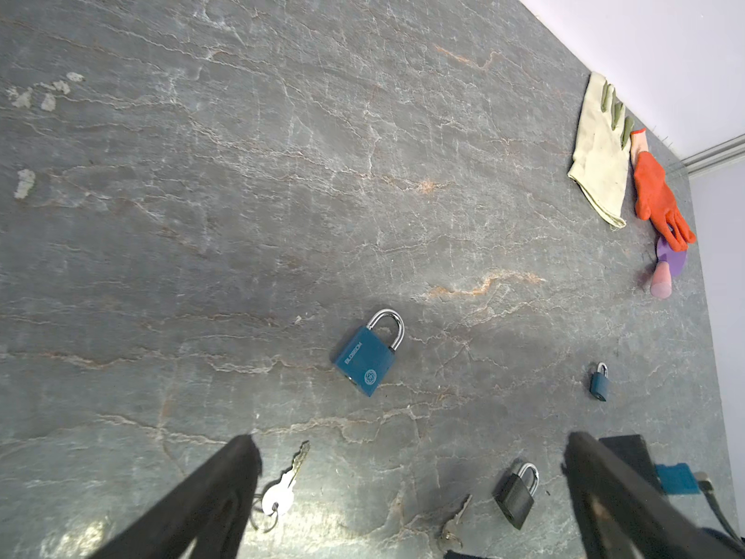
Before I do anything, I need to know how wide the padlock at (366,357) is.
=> About 4cm.
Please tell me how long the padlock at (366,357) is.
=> 6cm, roughly.
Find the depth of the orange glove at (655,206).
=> About 56cm from the camera.
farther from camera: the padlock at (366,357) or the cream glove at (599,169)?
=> I'd go with the cream glove.
